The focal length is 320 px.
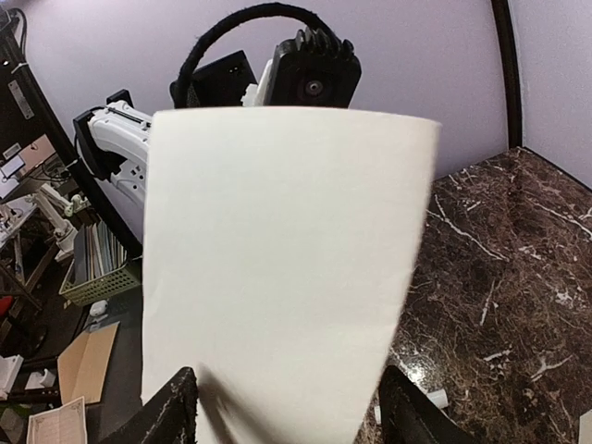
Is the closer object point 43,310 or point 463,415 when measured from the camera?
point 463,415

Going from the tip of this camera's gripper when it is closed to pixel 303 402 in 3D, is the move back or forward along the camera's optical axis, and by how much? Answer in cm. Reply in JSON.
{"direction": "back", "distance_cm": 2.0}

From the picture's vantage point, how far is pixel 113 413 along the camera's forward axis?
460 mm

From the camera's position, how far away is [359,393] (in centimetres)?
6.7

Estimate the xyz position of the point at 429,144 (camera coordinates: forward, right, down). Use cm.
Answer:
(5.7, 2.8, -1.5)

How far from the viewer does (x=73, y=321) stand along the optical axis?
2.164 meters

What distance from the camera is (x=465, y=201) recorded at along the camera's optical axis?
57.2 centimetres

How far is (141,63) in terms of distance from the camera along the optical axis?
51.0 centimetres

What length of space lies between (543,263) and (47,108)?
3.200 ft

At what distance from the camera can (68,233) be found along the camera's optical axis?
3.581 ft

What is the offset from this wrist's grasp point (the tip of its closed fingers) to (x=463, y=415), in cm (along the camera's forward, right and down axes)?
(19.6, 21.0, 17.9)

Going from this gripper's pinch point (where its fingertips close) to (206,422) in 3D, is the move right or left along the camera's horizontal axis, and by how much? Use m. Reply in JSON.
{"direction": "left", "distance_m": 0.028}

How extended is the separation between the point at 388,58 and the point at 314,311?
63.4 cm

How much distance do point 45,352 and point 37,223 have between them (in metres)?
2.099

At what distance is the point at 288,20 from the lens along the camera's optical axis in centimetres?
50.5

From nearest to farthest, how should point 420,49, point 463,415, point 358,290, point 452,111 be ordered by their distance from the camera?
point 358,290 → point 463,415 → point 420,49 → point 452,111

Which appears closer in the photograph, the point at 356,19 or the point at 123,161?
the point at 123,161

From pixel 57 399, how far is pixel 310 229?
792 millimetres

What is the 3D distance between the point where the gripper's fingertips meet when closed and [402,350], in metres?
0.365

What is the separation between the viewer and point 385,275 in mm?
60

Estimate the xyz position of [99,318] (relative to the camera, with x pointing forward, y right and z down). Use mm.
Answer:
(707, -494, 252)

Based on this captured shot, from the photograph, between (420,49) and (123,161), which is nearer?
(123,161)

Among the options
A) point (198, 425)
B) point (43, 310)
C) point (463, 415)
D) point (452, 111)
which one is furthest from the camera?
point (43, 310)

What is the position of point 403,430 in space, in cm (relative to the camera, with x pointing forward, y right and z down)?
(7.2, 3.3, 5.9)

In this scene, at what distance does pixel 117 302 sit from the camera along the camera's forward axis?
0.738m

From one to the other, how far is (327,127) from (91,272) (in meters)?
0.922

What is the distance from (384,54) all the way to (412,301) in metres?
0.468
